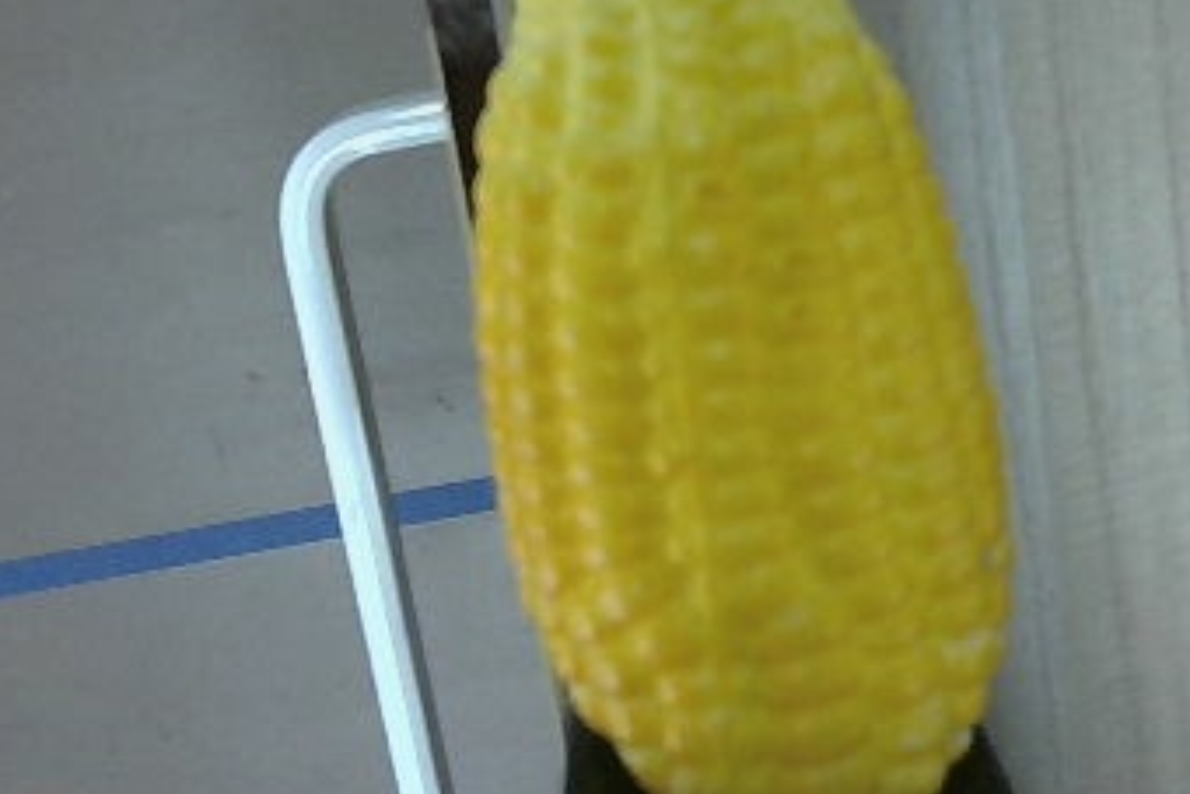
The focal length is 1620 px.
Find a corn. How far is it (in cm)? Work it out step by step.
Pixel: (740, 393)
Edges: (489, 399), (974, 327)
Size in the image = √((974 − 489)² + (399 − 327)²) = 490 px
Actual size ≈ 4.1 cm
Distance = focal length × actual size / size in the image = 1620 × 4.1 / 490 = 13.6 cm
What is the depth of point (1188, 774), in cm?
34.2
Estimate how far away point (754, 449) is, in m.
0.128
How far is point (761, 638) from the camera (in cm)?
12.8
